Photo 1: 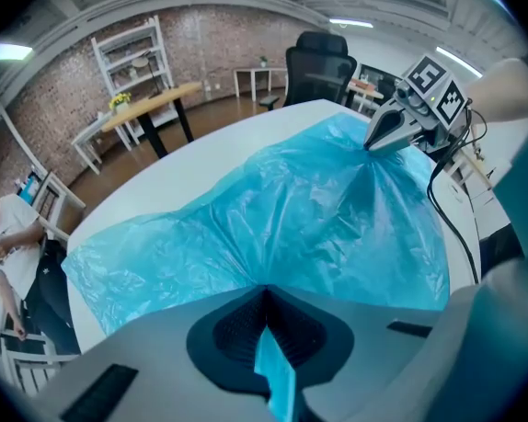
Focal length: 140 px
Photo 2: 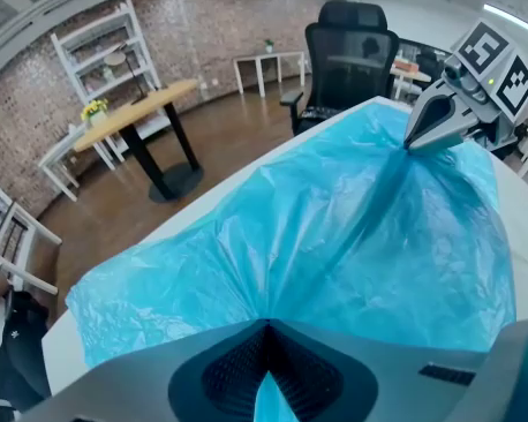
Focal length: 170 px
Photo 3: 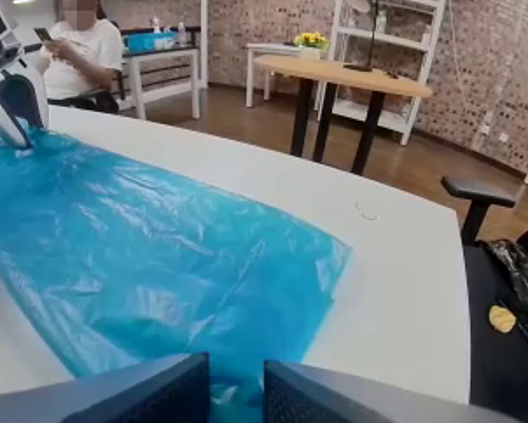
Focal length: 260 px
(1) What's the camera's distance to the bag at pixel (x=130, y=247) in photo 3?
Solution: 160 mm
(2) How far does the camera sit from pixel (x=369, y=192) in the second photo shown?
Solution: 161 mm
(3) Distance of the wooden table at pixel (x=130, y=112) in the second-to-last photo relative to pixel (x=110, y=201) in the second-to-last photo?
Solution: 1267 mm
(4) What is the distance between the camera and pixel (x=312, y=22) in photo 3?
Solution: 2949 mm
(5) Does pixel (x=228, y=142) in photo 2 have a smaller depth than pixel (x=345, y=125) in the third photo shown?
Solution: Yes
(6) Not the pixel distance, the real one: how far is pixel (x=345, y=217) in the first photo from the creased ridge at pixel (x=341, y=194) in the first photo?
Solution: 31 mm
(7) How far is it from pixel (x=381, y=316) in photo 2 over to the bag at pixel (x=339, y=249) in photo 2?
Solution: 67 mm
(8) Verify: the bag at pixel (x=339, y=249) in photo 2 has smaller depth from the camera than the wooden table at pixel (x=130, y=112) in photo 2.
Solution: Yes
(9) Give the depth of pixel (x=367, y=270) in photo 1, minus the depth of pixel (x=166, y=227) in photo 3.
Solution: -57 mm
